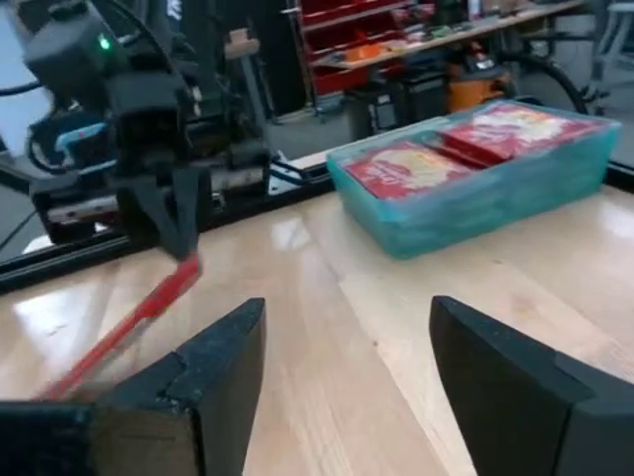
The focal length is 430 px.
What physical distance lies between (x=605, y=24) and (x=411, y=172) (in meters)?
3.20

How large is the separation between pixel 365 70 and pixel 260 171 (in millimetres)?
2845

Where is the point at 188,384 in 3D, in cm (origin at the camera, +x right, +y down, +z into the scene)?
(-1.9, 2.1, 6.2)

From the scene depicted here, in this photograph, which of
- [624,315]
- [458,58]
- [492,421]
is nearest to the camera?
[492,421]

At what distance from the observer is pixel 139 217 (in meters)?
0.31

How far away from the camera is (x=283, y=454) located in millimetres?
253

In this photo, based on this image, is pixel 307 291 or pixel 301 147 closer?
pixel 307 291

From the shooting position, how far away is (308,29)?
3577 millimetres

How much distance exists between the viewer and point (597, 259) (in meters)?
0.35

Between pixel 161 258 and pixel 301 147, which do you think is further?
pixel 301 147

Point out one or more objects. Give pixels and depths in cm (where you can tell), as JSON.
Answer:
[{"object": "tray", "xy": [502, 192], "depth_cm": 39.9}, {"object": "bag", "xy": [161, 294]}]

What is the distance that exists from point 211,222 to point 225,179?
0.716ft

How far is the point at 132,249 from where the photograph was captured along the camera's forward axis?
0.55 meters

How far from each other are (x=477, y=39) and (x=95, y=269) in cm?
312.4

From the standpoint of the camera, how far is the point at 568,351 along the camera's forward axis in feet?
0.91

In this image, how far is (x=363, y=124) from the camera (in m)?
2.87

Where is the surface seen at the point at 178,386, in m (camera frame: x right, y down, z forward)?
(-0.020, 0.021, 0.061)

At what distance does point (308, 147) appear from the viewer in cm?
333.5
